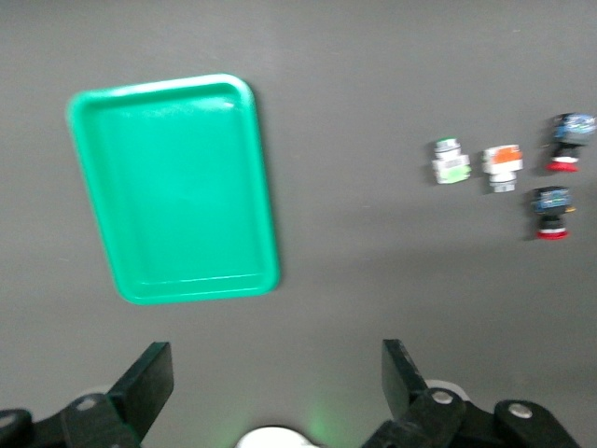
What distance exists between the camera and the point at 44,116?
1.767ft

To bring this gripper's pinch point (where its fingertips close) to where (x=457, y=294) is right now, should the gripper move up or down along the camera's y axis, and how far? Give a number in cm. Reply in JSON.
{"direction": "down", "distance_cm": 4.7}

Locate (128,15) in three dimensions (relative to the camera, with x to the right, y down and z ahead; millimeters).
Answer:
(-239, -294, 495)

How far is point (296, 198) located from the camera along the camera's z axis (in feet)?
1.832

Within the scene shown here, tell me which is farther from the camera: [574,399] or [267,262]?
[574,399]

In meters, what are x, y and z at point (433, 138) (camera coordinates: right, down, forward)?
(0.192, -0.130, 0.524)

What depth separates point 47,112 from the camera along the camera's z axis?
0.537 m

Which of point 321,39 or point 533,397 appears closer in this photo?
point 321,39

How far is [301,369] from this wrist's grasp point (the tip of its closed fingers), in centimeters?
52.1

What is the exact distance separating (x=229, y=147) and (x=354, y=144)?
184 mm

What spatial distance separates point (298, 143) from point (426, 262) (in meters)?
0.277

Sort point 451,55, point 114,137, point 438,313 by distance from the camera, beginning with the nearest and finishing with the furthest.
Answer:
point 451,55 < point 114,137 < point 438,313

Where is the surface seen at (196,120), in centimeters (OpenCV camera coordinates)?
(-15.5, -15.8, 53.1)

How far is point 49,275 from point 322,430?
568mm

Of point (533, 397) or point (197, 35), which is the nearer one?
point (197, 35)

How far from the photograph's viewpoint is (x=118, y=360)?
662 millimetres

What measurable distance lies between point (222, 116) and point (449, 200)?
1.188 ft

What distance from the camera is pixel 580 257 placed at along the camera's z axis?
566mm

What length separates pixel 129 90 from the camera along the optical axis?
508 mm

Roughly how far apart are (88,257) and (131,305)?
110 mm

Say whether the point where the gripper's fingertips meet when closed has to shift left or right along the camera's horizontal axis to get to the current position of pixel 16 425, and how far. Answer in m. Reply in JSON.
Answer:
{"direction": "left", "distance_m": 0.065}

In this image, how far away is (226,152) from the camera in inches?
21.35

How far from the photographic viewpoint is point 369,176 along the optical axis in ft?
1.785

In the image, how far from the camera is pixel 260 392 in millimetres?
668

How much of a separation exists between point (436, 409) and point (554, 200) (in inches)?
21.16

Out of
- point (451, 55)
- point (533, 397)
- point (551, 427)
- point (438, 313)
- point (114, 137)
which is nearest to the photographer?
point (551, 427)

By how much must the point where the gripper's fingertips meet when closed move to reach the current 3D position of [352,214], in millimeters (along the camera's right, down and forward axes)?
(89, -84, 398)
